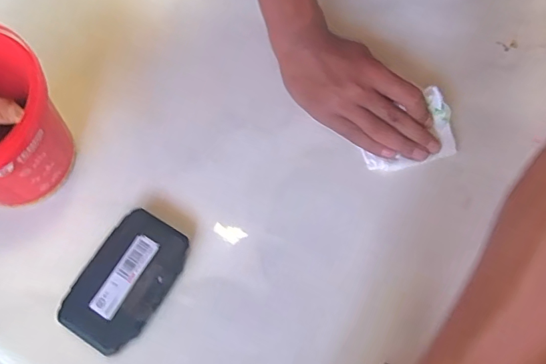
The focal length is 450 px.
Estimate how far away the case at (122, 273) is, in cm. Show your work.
Edges: (166, 223), (83, 340)
Actual size ≈ 13.6 cm
Size in the image = √((166 - 83)² + (340 - 223)²) = 143 px
Depth = focal length × actual size / size in the image = 450 × 13.6 / 143 = 42.8 cm
